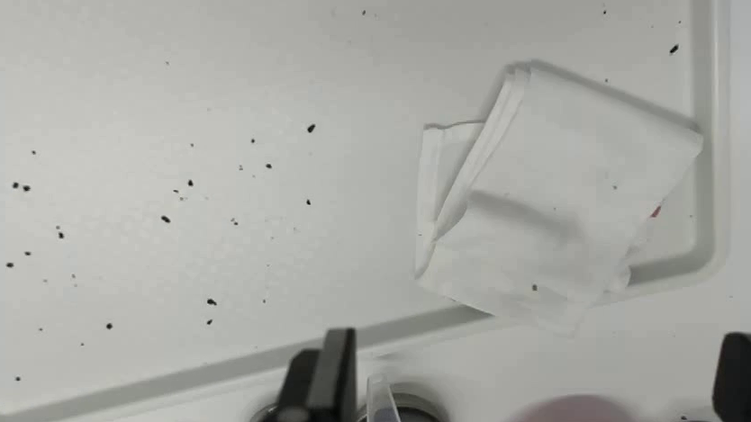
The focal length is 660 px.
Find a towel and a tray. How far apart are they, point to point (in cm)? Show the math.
Towel: at (567, 186), depth: about 50.2 cm
Tray: at (239, 374), depth: about 55.8 cm
Difference across the image: about 30.4 cm
Depth difference = 55.8 - 50.2 = 5.6 cm
Straight-line distance = sqrt(difference across the image^2 + depth difference^2) = sqrt(30.4^2 + 5.6^2) = 30.9 cm
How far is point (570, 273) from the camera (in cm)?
52.5
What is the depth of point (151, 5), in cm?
43.4
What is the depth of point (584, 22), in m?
0.47
